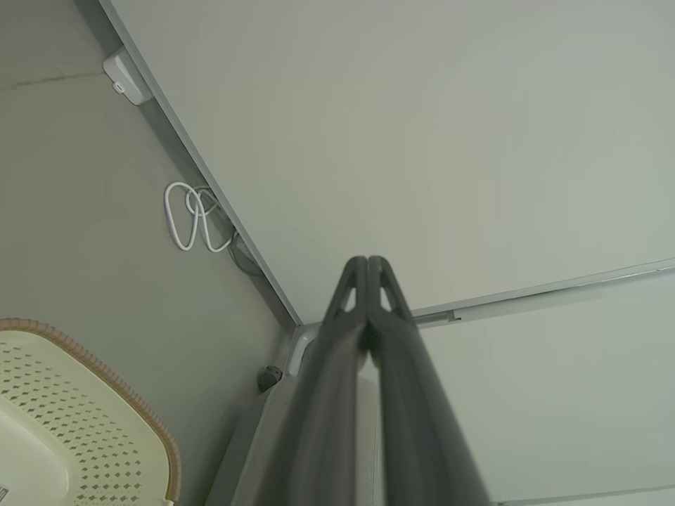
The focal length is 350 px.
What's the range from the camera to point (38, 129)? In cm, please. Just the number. 53.1
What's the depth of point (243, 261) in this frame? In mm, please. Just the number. 918
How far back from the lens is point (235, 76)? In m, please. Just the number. 0.639
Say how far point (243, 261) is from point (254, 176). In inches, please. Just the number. 10.2
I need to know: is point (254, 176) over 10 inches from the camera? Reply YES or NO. YES
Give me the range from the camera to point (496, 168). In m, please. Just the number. 0.647
